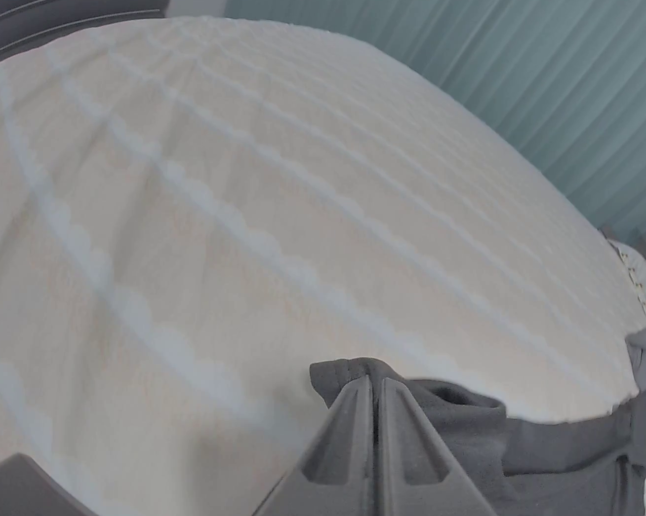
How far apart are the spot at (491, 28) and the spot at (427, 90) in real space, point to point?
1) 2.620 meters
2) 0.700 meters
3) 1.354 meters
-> 2)
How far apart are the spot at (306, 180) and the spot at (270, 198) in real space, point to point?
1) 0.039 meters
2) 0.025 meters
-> 1)
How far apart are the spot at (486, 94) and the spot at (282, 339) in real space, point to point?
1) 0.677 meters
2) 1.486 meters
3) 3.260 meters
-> 2)
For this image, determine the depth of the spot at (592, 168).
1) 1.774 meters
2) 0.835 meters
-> 2)
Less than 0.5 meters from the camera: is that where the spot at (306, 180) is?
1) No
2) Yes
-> 2)
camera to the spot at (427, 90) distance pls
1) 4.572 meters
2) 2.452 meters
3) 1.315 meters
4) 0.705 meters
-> 4)
